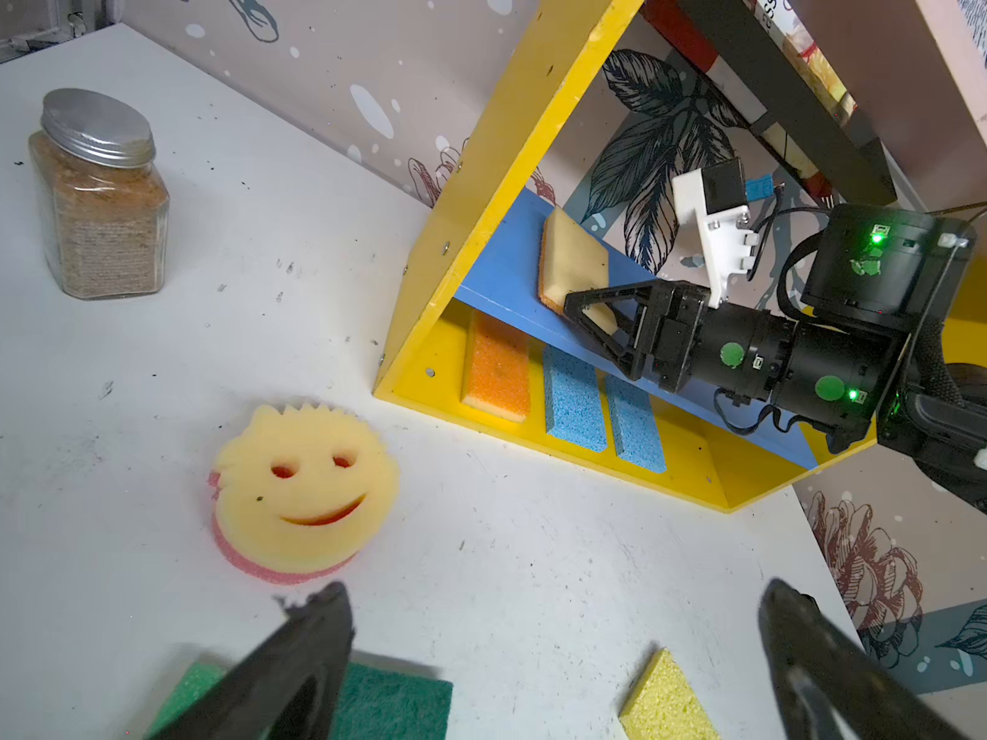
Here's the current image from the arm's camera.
Does the orange sponge located at (496, 389) lie left or right of the jaws? left
Report the depth value at the round smiley-face sponge located at (306, 476). Answer in centimeters. Leave out the unit. 26
Sideways adjustment for the round smiley-face sponge located at (306, 476) in centimeters? Leave out the unit. Use signs: + is right. -15
To get my fingers lined up with the blue board located at (500, 286), which way and how far do I move sideways in centimeters? Leave out the unit. Positive means right. -4
how far in front of the tool tip is the orange sponge located at (496, 389), along the approach
Answer in centimeters. Leave out the unit. 30
